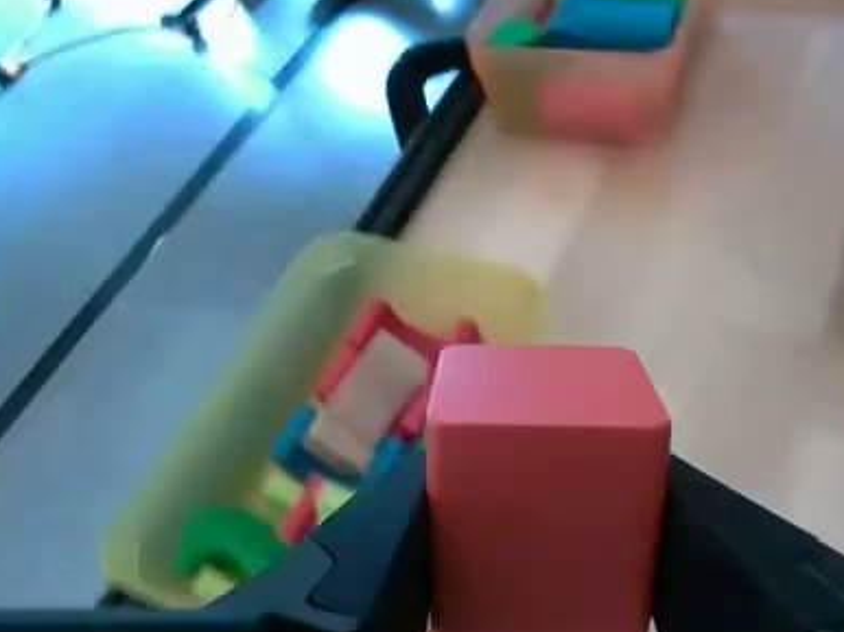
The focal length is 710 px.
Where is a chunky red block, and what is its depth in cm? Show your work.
Position in the image: (547, 425)
Edges: (434, 548), (654, 548)
Span in pixels = 654 - 434 = 220 px
True span ≈ 2.7 cm
Distance = focal length × true span / span in pixels = 710 × 2.7 / 220 = 8.7 cm
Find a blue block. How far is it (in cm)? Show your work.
Position in the image: (598, 20)
Edges: (551, 13), (675, 23)
Span in pixels = √((675 - 551)² + (23 - 13)²) = 124 px
True span ≈ 7.7 cm
Distance = focal length × true span / span in pixels = 710 × 7.7 / 124 = 44.1 cm
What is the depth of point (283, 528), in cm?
30.0
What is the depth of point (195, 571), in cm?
29.1
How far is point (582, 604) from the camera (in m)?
0.09
